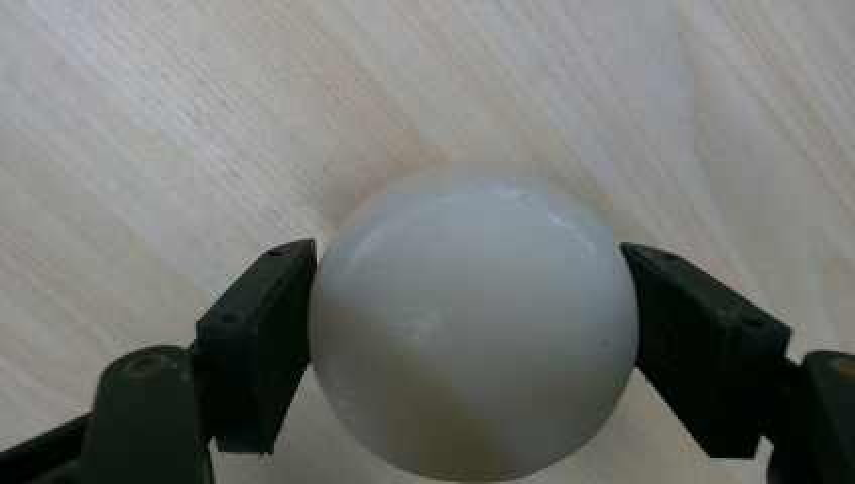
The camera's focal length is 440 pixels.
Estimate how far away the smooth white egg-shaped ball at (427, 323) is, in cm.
7.9
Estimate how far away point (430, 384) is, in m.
0.076
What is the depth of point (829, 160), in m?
0.126
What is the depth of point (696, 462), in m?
0.153
